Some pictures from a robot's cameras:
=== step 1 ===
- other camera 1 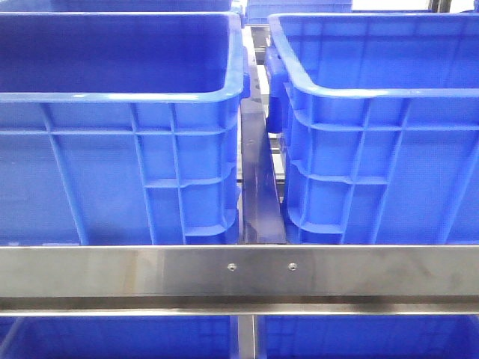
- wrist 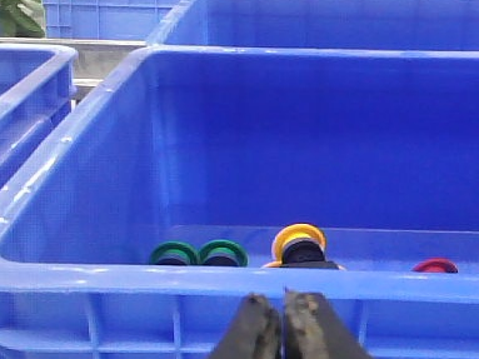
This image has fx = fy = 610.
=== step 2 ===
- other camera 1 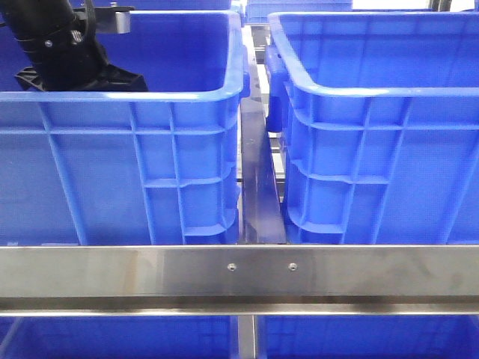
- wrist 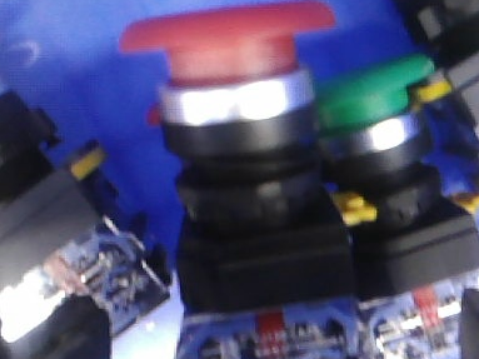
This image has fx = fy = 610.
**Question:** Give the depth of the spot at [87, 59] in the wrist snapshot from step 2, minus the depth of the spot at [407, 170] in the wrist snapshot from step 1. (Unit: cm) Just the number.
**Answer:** -35

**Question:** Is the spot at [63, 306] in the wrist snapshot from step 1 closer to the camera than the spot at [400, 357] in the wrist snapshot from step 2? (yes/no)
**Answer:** No.

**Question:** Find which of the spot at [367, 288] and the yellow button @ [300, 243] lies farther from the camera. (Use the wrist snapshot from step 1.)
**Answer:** yellow button @ [300, 243]

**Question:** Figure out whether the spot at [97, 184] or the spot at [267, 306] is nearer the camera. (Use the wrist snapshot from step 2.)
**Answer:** spot at [267, 306]

